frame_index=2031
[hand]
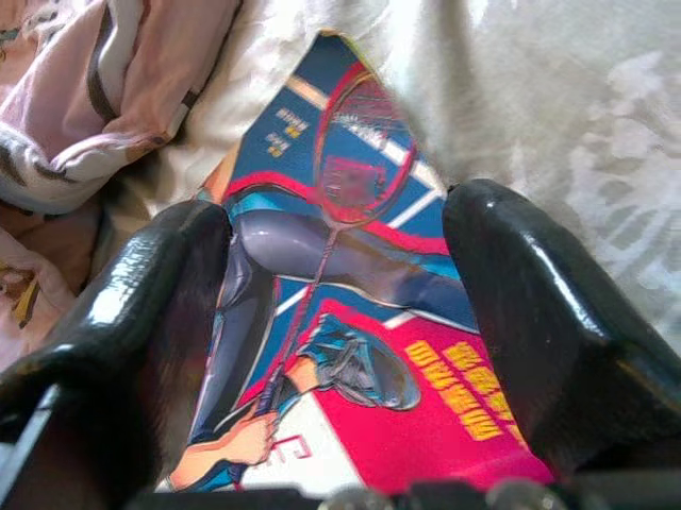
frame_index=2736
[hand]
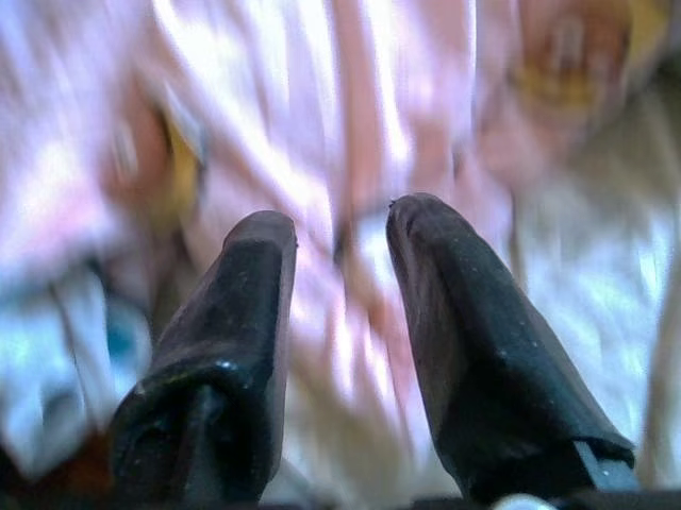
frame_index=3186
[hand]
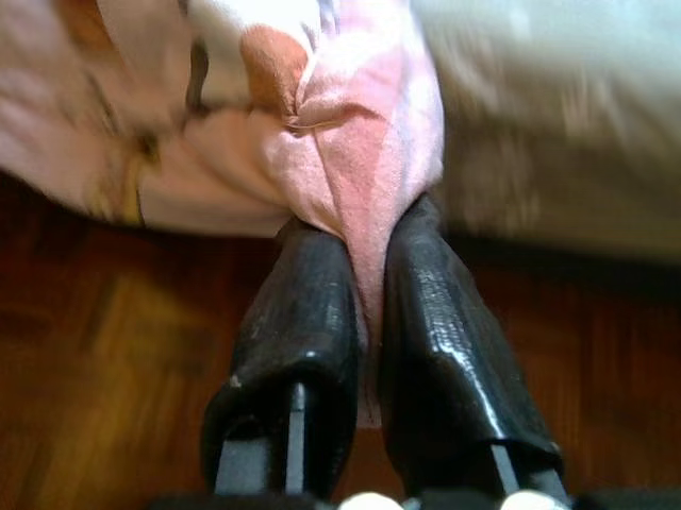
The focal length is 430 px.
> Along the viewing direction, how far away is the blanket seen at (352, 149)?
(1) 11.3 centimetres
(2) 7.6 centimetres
2
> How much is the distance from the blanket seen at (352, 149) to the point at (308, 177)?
1.0 centimetres
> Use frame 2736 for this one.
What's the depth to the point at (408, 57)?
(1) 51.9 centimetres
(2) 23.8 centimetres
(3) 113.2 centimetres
2
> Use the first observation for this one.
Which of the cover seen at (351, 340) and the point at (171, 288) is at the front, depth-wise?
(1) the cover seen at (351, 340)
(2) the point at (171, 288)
2
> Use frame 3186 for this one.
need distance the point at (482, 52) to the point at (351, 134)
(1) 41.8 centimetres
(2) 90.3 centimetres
1
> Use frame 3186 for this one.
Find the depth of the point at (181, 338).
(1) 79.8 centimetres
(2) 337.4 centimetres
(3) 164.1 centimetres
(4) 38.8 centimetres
1
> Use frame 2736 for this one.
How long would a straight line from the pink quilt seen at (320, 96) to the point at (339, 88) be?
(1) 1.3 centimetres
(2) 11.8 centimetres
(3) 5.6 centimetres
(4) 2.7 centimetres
1
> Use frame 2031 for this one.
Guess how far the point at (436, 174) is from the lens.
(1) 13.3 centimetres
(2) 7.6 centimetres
1
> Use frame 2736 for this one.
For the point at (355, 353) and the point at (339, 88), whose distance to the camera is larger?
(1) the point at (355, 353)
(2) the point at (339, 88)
1
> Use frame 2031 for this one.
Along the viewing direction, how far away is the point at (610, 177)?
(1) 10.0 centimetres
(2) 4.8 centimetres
1
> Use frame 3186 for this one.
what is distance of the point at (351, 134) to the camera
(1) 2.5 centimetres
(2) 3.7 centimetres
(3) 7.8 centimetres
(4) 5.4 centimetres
3
